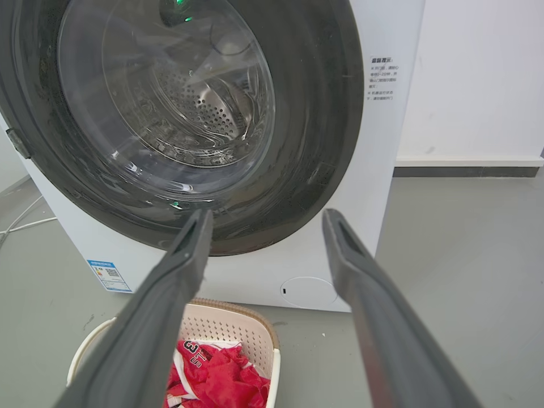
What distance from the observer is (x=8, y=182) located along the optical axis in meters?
1.201

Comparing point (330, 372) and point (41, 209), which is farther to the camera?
point (41, 209)

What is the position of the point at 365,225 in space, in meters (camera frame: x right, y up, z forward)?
(0.147, -0.034, 0.450)

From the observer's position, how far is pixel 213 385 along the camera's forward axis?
44.7cm

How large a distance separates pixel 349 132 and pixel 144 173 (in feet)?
1.102

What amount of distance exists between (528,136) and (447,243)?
48.1 centimetres

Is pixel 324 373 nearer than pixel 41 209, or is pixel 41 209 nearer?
pixel 324 373

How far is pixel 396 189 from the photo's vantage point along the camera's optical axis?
3.237 ft

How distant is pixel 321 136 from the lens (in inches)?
12.88

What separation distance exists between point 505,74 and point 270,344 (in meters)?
0.957

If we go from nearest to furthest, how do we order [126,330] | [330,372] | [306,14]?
[126,330], [306,14], [330,372]

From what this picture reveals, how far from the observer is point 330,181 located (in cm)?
35.3

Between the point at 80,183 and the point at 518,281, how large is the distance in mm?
946

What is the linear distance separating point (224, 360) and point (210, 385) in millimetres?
43

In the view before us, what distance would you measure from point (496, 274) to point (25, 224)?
1.531 metres

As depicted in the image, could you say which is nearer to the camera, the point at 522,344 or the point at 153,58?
the point at 153,58

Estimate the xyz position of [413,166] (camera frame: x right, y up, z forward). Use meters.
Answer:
(0.504, 0.133, 1.013)

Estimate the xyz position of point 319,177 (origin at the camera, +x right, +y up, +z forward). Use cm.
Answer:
(5.9, 3.4, 35.6)

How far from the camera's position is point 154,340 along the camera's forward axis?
0.068m

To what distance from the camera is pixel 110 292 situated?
728mm

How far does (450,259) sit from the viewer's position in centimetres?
72.9

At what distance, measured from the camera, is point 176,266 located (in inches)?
3.42

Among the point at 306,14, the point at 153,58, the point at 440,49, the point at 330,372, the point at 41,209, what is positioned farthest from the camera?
the point at 41,209
